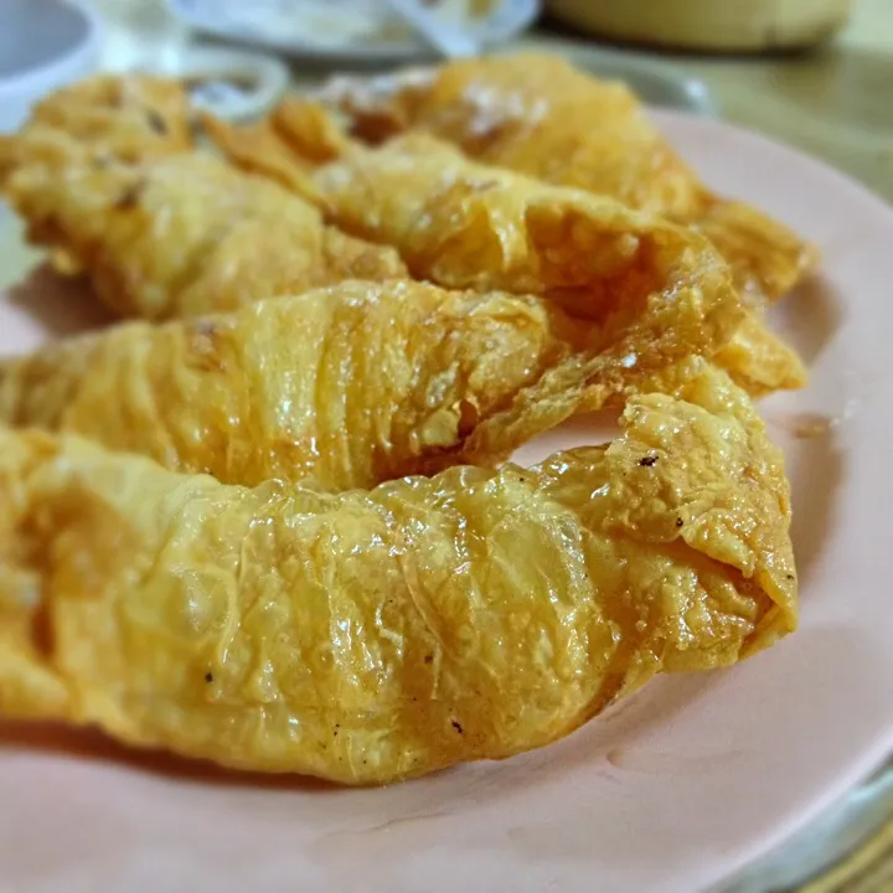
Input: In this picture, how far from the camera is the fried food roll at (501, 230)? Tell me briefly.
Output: 24.4cm or so.
